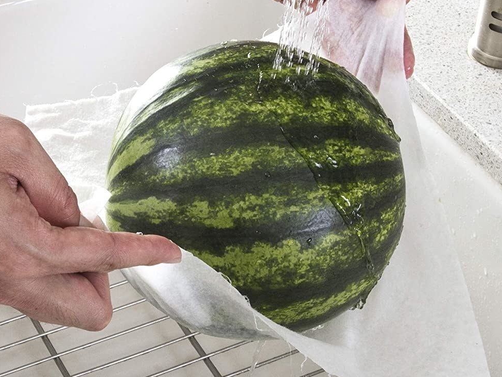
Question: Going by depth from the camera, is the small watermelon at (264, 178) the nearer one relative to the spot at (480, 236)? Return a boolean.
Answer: True

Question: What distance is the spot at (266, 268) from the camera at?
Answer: 81.8cm

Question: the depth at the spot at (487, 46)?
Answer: 106.6cm

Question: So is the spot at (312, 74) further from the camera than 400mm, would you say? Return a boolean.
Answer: True

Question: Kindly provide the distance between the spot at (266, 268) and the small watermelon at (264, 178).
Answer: 5.0cm

